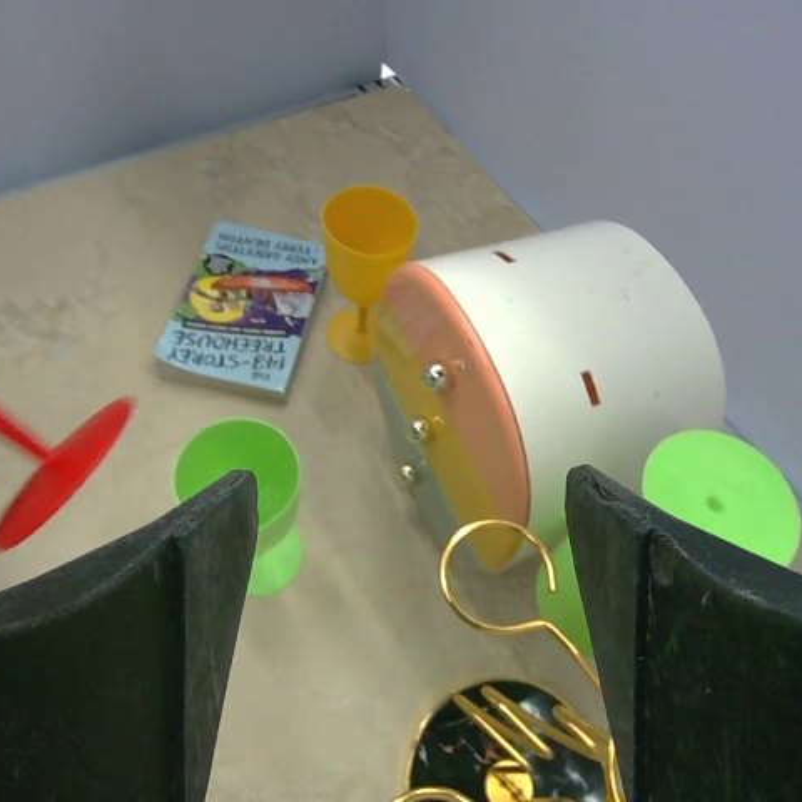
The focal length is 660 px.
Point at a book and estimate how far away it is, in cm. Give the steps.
Location: (236, 329)
Opposite edges: (182, 291), (306, 330)
Apparent size = √((306 − 182)² + (330 − 291)²) = 130 px
Actual size ≈ 13.5 cm
Depth = focal length × actual size ÷ apparent size = 660 × 13.5 ÷ 130 = 68.5 cm
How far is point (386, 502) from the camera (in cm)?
61.3
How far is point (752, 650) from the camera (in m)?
0.071
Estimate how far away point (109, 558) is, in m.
0.095
